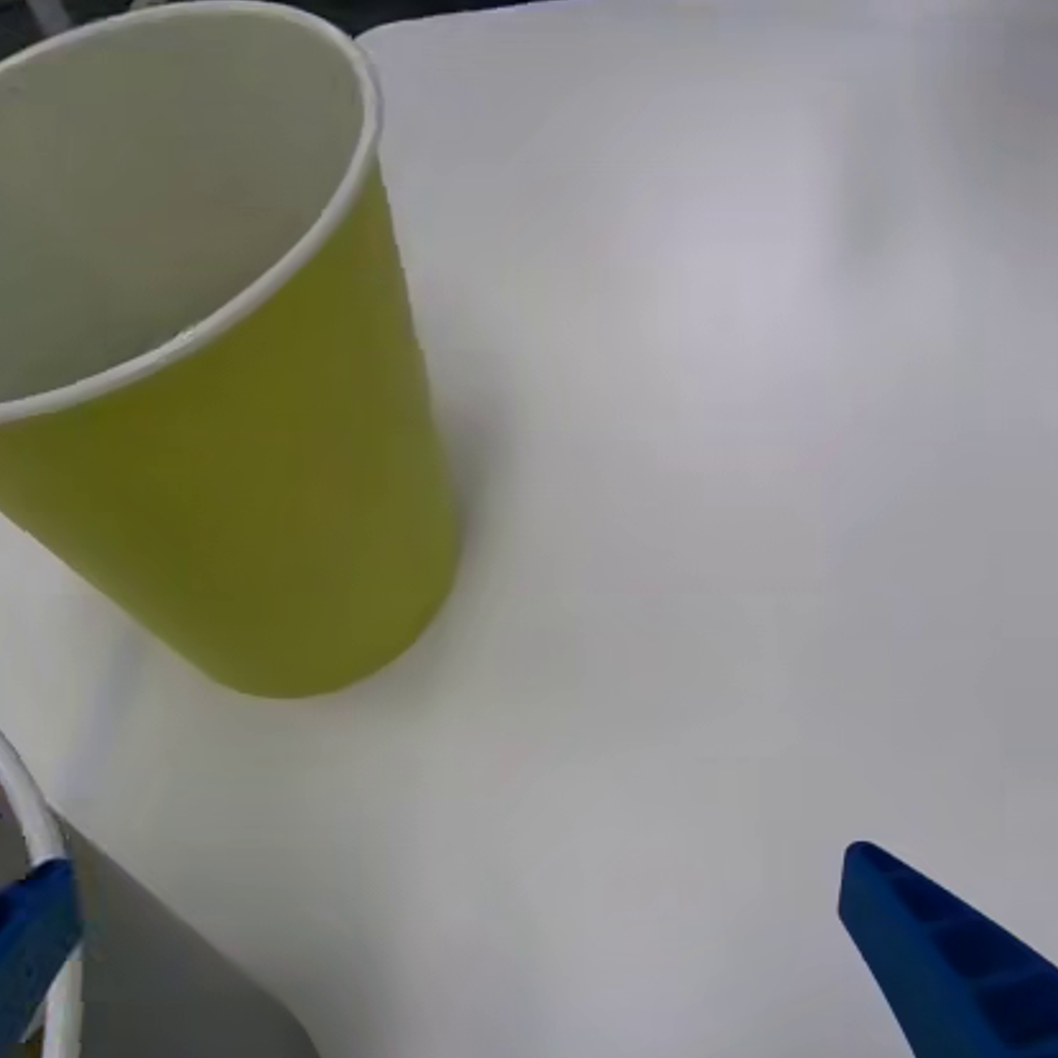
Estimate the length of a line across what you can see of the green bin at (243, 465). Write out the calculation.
Real size ≈ 26.4 cm
Edges: (76, 30), (203, 670)
Size in pixels = √((203 − 76)² + (670 − 30)²) = 652 px
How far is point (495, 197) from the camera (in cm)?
63.9
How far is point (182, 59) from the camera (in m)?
0.389
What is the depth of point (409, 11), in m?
2.374
